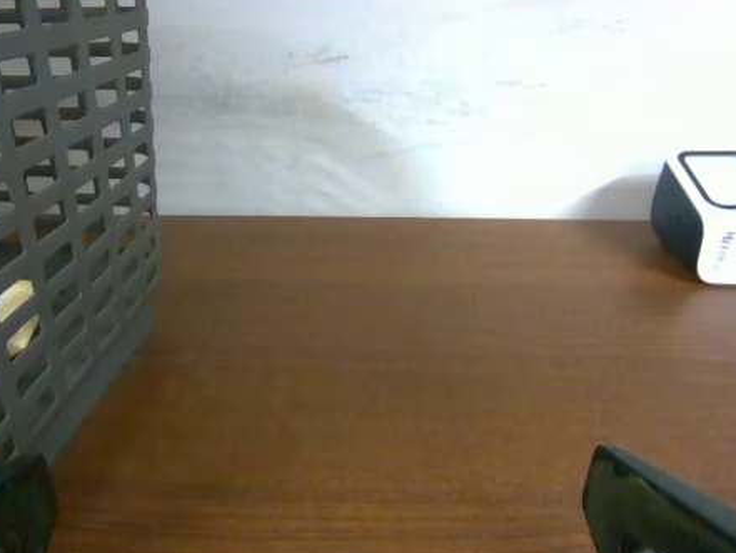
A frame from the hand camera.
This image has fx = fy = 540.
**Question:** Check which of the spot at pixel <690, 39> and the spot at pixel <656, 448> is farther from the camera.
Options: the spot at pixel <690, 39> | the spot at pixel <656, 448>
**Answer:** the spot at pixel <690, 39>

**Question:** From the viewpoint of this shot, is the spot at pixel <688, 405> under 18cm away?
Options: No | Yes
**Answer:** No

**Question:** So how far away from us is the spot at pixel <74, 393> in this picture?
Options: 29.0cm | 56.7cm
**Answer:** 29.0cm

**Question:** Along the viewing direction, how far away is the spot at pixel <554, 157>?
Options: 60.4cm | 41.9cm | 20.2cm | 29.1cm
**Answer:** 60.4cm

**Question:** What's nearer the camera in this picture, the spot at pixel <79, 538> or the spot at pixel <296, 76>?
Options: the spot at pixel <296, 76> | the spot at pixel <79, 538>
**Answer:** the spot at pixel <79, 538>

